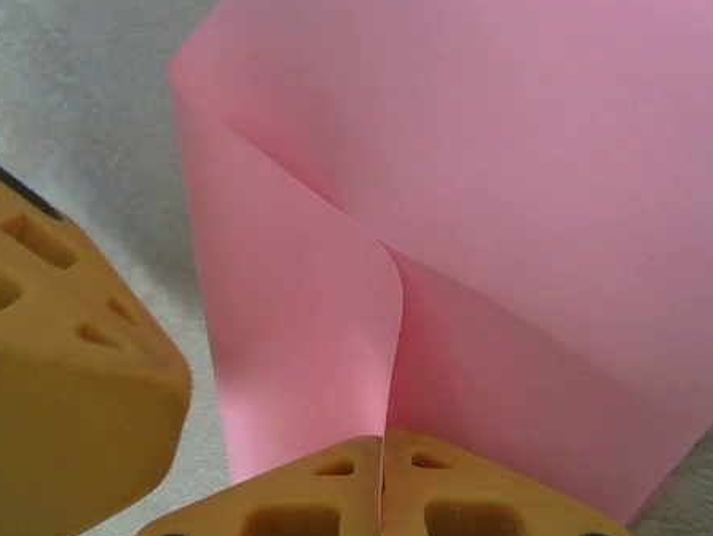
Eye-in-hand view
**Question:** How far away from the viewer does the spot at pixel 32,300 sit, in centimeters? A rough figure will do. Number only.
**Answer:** 7

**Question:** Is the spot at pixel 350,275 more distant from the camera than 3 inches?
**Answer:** Yes

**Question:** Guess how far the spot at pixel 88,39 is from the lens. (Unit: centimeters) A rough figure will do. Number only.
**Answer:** 14

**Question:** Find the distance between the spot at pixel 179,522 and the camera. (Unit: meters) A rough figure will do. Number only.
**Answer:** 0.07

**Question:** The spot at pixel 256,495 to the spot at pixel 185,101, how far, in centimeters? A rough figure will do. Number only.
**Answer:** 8

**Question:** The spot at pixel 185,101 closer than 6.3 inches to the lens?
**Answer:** Yes

